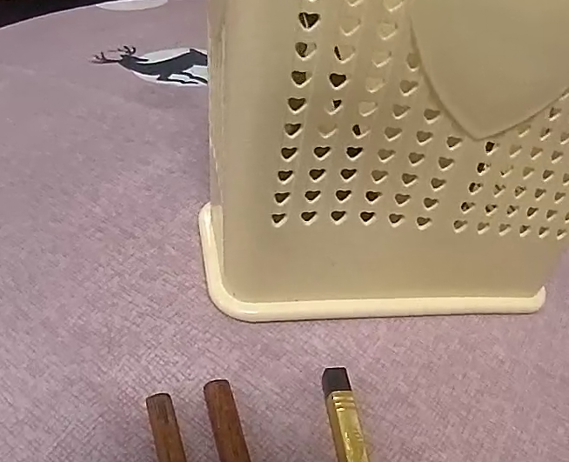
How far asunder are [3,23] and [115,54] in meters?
0.48

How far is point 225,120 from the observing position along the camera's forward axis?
0.13 m

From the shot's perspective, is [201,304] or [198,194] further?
[198,194]

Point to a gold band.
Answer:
[351, 460]

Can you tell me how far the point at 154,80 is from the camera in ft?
1.02

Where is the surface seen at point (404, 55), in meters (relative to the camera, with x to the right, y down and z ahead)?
(0.029, -0.042, 0.119)

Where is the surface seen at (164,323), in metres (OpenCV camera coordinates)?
(-0.037, 0.028, 0.161)

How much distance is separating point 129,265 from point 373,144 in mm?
94

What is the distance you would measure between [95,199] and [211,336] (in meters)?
0.09

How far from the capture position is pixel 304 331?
0.549 feet

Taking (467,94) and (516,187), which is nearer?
(467,94)

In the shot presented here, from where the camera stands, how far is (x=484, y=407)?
155 mm

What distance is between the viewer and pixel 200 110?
28.1 cm

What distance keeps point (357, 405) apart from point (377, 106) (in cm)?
8.3

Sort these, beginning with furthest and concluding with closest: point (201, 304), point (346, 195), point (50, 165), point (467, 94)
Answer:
point (50, 165) > point (201, 304) > point (346, 195) > point (467, 94)

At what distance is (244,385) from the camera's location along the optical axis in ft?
0.48

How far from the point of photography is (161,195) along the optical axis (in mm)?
215

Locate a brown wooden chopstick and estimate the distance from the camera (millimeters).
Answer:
[164,434], 126 millimeters

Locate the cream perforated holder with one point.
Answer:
[430,121]

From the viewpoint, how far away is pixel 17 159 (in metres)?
0.23
